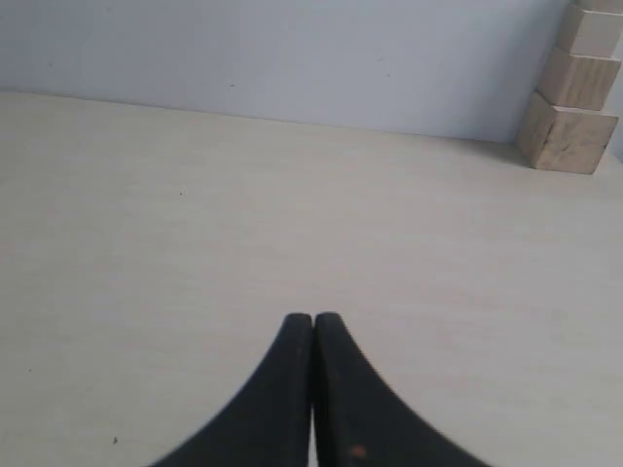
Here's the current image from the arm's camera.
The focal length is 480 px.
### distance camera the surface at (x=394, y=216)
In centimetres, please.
About 49.4 cm.

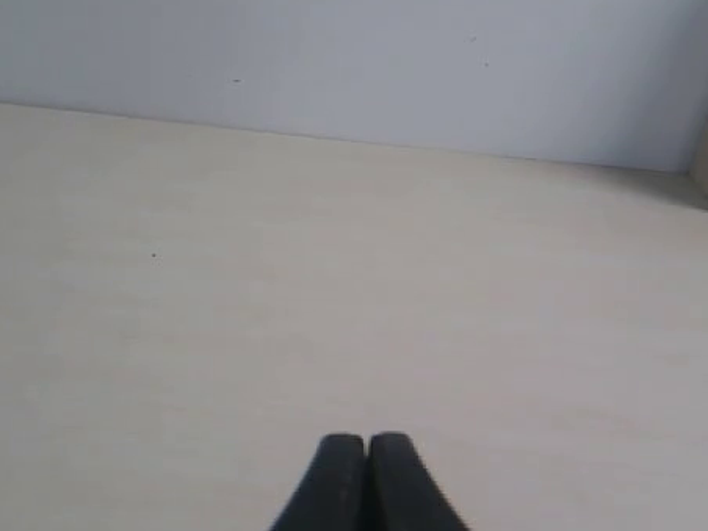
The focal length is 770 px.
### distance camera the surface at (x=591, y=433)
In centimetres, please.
About 39.1 cm.

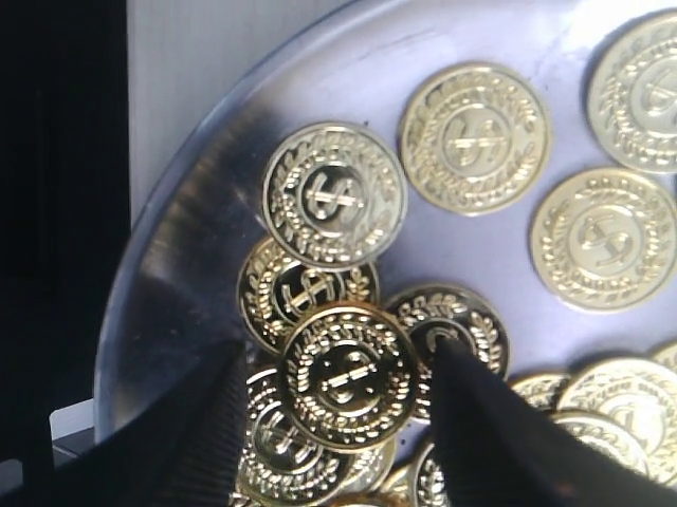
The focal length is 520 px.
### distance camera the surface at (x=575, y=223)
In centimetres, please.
About 12.3 cm.

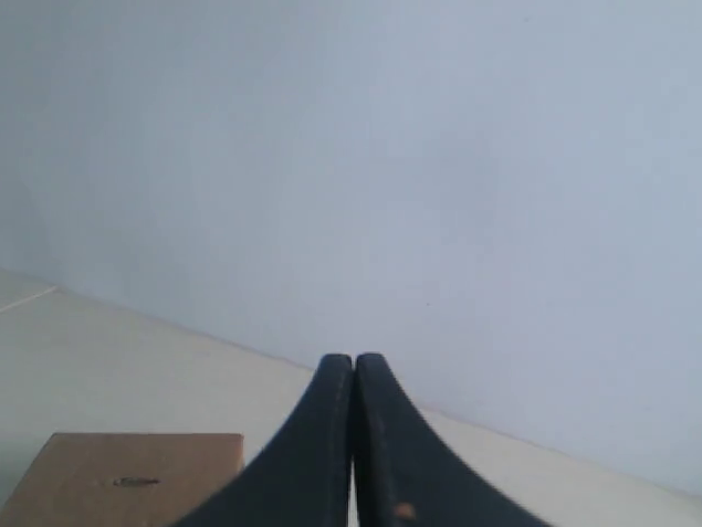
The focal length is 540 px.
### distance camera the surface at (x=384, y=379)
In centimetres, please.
About 10.3 cm.

